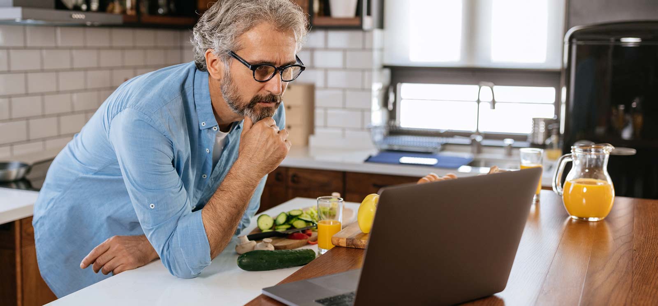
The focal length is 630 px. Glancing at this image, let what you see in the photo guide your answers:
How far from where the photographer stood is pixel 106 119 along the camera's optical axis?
165 cm

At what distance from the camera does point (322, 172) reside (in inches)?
134

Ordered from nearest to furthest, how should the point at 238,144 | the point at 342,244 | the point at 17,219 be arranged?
the point at 342,244 → the point at 238,144 → the point at 17,219

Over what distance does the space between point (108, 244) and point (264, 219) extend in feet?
1.40

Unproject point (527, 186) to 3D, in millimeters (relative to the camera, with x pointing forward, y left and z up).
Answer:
(1025, -326, -55)

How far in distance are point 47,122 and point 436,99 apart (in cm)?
226

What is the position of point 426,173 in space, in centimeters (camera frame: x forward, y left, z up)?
(312, -49, -10)

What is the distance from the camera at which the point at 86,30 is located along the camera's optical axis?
3.48 meters

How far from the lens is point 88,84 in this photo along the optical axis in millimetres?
3564

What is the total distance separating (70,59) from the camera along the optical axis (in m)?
3.40

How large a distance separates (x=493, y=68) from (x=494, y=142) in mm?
445

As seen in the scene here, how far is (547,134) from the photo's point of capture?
347 cm

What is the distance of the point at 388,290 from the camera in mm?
895

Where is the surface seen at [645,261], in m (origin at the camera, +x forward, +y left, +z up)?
(1.23, -0.62, -0.21)

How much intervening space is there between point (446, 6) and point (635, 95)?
1.29m

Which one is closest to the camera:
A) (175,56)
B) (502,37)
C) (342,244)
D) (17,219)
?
(342,244)

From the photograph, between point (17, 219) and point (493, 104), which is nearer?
point (17, 219)

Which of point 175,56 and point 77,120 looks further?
point 175,56

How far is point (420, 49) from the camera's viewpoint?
381 centimetres

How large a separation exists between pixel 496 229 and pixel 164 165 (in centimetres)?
81

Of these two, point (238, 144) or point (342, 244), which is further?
point (238, 144)

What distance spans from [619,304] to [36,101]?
9.85 ft

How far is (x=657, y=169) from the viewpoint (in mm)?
2828
